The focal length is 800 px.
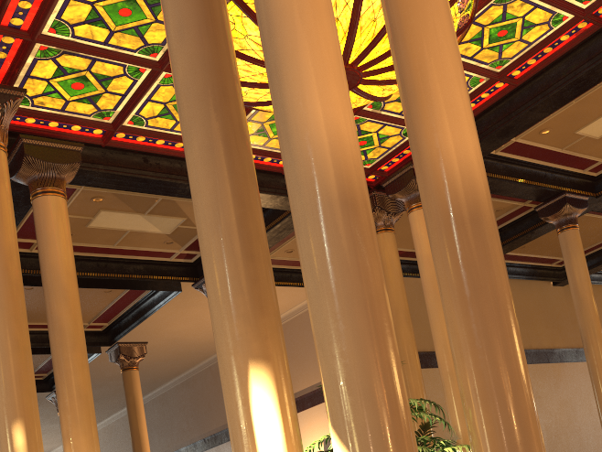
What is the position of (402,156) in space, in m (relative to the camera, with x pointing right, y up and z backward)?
(1.41, 0.96, -11.57)

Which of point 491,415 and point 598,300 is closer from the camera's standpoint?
point 491,415

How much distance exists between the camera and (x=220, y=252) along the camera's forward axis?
410cm

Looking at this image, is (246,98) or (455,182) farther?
(246,98)

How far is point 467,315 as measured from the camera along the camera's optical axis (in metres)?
3.77

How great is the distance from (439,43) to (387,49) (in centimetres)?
397

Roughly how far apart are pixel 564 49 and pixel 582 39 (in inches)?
9.4

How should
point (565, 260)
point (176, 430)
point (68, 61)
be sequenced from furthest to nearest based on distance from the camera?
point (176, 430)
point (565, 260)
point (68, 61)

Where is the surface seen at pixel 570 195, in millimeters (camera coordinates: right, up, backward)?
(4402, 524, -13106)

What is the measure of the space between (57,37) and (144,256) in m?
5.80

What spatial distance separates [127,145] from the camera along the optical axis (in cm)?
1007

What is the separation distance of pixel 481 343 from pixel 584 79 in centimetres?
695

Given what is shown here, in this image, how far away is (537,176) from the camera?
12.7m

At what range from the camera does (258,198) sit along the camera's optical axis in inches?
170

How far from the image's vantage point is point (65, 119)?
936 cm

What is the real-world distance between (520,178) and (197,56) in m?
8.88

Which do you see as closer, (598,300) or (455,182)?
(455,182)

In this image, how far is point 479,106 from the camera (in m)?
10.6

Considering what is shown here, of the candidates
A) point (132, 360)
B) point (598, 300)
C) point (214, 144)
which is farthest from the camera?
point (598, 300)

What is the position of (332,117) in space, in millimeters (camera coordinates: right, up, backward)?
(135, 451, -3596)

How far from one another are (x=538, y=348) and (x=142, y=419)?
8.84 m

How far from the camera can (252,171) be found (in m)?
4.37

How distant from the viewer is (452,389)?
10232 millimetres
